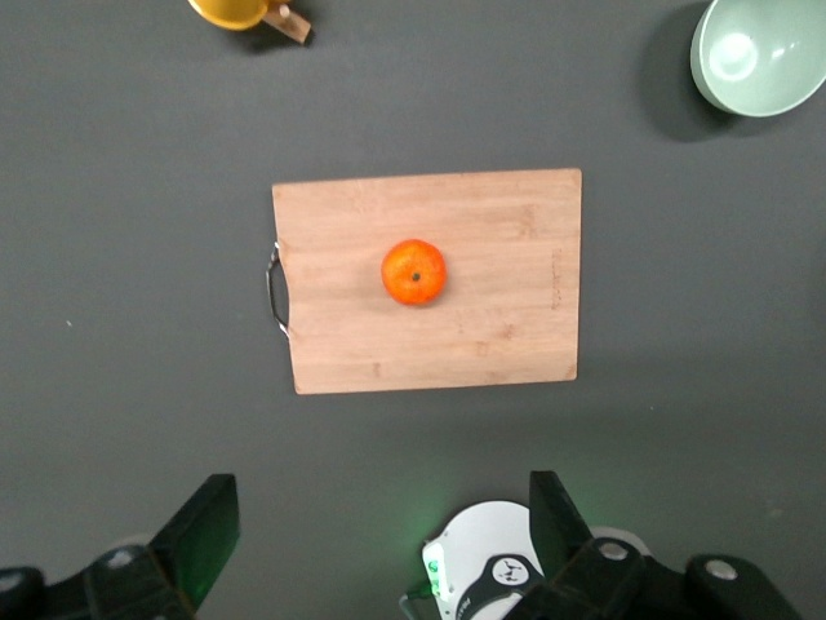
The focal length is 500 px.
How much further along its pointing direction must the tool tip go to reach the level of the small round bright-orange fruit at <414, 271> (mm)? 341 millimeters
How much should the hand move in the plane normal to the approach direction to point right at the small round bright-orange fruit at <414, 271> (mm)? 8 millimeters to the right; 76 millimeters up
